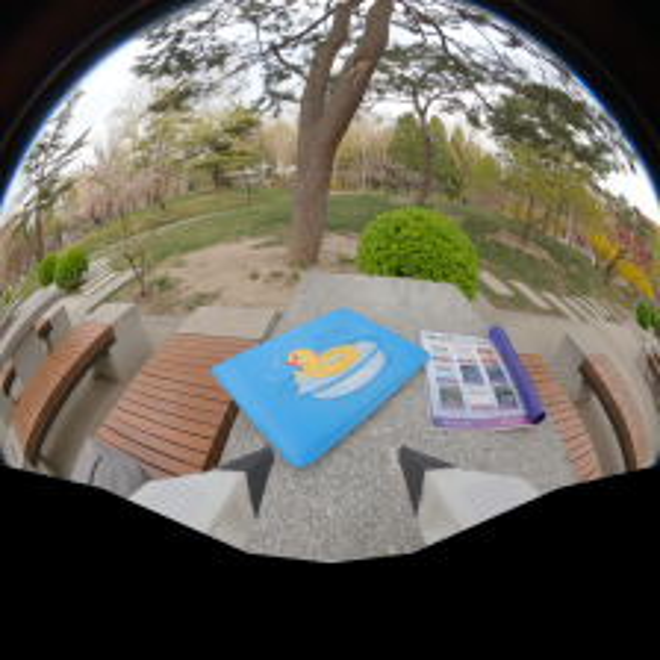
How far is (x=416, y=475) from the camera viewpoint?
0.100 meters

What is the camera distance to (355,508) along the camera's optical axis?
9.93 inches

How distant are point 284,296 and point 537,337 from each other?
2725mm

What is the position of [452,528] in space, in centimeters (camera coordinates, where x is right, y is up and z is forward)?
(3.9, -6.3, 5.6)

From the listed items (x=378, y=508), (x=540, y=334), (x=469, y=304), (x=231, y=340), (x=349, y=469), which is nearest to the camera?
(x=378, y=508)

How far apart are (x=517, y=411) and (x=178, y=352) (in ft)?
4.063

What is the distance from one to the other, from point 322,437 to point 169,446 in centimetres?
62.5

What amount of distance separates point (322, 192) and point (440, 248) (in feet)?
4.658

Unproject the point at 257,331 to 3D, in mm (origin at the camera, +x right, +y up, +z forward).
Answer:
(-348, 2, 1206)

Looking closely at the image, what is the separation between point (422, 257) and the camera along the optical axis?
5.222ft

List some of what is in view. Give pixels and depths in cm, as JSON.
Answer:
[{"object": "grey stone table", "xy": [337, 493], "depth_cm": 27.0}, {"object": "tree trunk", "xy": [313, 163], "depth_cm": 210.2}, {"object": "round green bush", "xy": [419, 246], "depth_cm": 158.4}, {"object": "blue folder", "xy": [322, 378], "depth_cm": 40.5}, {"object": "purple-edged booklet", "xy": [481, 378], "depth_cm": 43.8}]

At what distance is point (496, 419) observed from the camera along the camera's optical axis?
349mm

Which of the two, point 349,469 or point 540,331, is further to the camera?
point 540,331

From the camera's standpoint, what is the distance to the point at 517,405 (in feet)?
1.208

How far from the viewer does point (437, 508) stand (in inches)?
2.84

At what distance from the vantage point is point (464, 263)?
1.627 metres

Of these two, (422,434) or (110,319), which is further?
(110,319)

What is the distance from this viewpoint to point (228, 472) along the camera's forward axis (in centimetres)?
9.0
